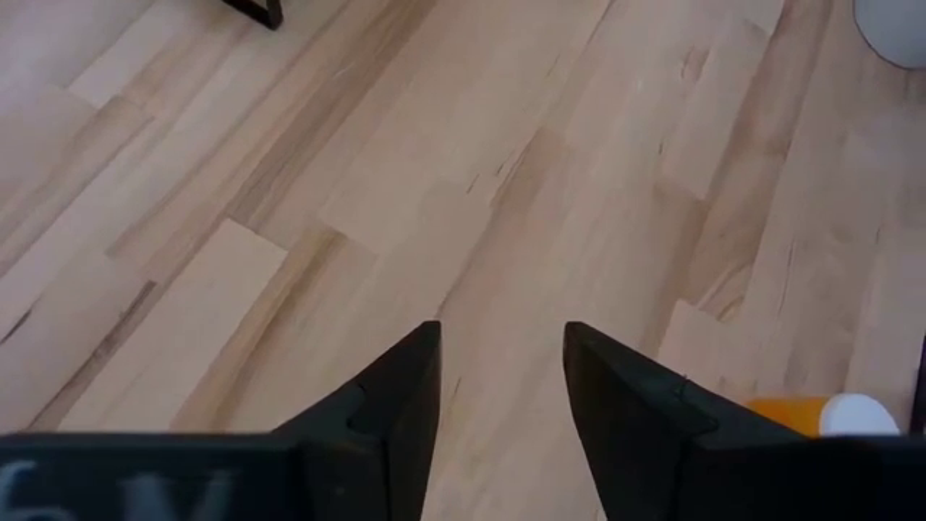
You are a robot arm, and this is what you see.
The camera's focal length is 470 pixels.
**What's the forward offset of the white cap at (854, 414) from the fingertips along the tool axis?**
about 11.2cm

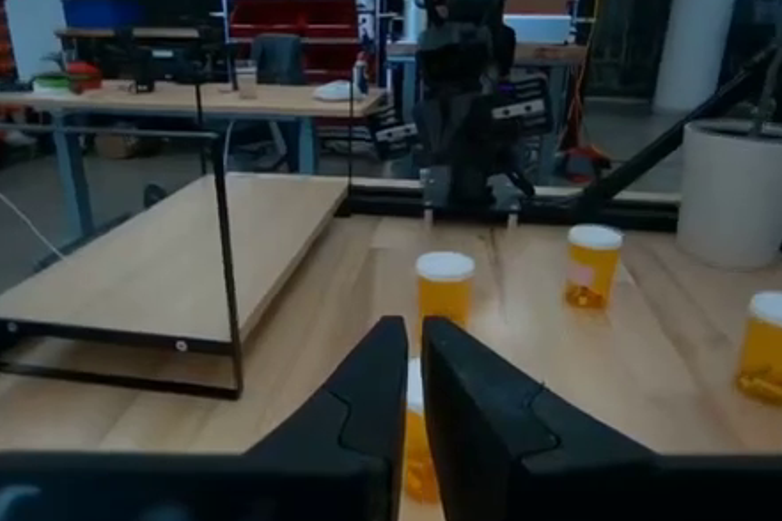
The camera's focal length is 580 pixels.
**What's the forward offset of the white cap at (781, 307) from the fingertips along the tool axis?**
about 25.2cm

